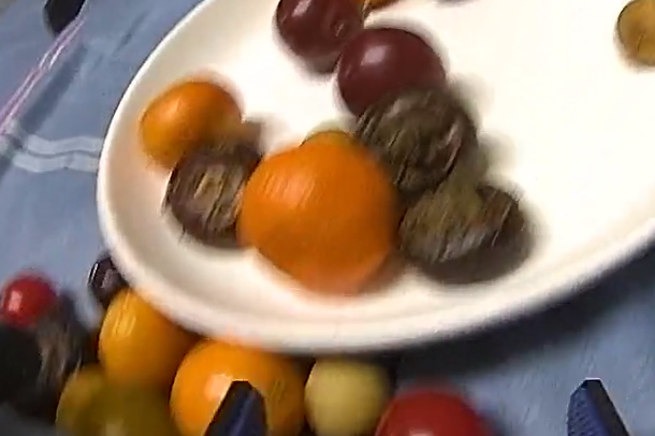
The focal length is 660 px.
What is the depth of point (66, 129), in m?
0.34
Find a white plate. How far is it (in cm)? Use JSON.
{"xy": [609, 148], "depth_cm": 20.9}
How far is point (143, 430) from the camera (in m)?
0.16
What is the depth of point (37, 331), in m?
0.21
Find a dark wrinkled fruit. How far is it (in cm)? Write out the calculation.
Pixel: (203, 191)
Opposite edges: (195, 239), (221, 145)
Size in the image = sqrt((221 - 195)^2 + (239 - 145)^2) = 98 px
Actual size: about 3.4 cm
Depth = focal length * actual size / size in the image = 660 * 3.4 / 98 = 22.9 cm
